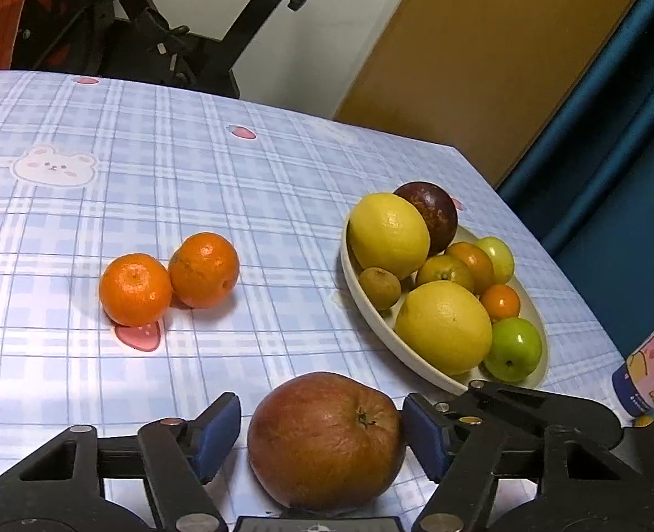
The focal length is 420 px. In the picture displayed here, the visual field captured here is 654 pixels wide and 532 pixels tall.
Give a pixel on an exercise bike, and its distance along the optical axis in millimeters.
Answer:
(150, 29), 680 millimeters

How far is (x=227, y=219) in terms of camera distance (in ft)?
0.93

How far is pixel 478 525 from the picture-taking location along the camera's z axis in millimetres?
58

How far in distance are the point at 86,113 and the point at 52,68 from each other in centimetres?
89.9

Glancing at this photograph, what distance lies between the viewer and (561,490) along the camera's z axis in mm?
61

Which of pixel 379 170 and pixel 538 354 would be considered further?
pixel 379 170

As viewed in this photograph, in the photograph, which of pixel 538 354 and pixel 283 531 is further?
pixel 538 354

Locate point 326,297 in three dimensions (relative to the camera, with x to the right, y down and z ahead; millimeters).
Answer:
(0, 20, 269)

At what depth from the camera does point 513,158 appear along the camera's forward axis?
2.185 feet

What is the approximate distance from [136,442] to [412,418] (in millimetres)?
87

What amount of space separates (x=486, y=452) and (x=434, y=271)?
0.658 ft

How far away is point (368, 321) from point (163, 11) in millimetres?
1266

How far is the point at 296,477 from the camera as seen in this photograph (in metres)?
0.12

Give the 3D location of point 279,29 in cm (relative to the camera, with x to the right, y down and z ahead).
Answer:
(-13.5, -70.7, 108.6)

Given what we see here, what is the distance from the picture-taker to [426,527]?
0.06 m

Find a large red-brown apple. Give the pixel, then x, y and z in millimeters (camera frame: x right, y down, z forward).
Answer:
(328, 440), at (0, 56, 125)

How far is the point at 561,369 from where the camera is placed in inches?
13.40

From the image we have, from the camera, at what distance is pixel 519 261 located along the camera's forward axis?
0.46m

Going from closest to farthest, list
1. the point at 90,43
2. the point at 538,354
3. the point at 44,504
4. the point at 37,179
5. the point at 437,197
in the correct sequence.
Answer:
1. the point at 44,504
2. the point at 37,179
3. the point at 538,354
4. the point at 437,197
5. the point at 90,43
